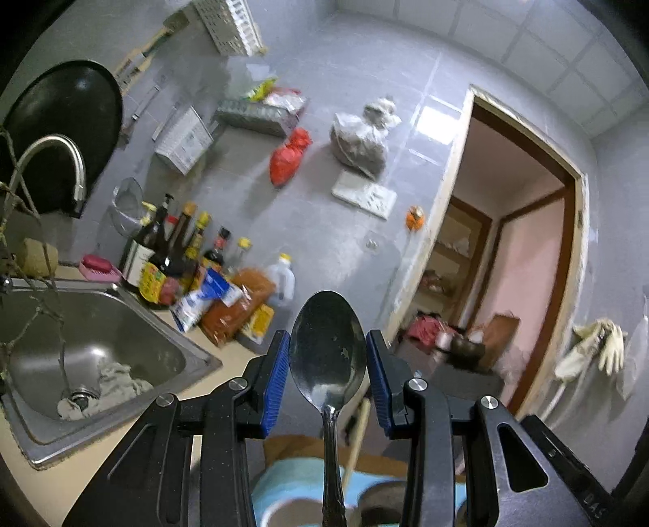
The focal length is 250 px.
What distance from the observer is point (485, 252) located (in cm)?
183.1

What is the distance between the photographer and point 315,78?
0.727 meters

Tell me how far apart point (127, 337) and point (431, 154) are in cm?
98.2

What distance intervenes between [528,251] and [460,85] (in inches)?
45.18

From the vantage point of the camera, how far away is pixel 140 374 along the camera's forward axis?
1.292 feet

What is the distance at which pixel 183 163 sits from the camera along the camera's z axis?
0.554 metres

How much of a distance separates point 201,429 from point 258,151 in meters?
0.813

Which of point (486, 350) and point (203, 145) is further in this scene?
point (486, 350)

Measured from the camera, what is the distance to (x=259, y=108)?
0.601 m

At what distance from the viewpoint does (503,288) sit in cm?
143.2

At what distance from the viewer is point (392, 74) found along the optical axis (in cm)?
71.3

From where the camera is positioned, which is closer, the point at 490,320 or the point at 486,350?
the point at 486,350

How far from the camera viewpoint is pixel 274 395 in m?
0.086

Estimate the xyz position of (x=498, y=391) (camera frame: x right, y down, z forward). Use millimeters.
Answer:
(913, 625, 974)

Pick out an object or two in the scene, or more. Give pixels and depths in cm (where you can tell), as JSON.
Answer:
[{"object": "silver spoon", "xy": [327, 348], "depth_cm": 11.6}, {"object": "white cup", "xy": [283, 513]}, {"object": "sink", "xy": [194, 348], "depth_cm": 43.5}]

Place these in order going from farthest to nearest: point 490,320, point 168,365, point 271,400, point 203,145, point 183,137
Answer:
point 490,320 → point 203,145 → point 183,137 → point 168,365 → point 271,400

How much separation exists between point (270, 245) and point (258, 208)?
0.119 m

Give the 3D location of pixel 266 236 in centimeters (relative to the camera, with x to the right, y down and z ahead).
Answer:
(-17.1, -10.6, 69.5)
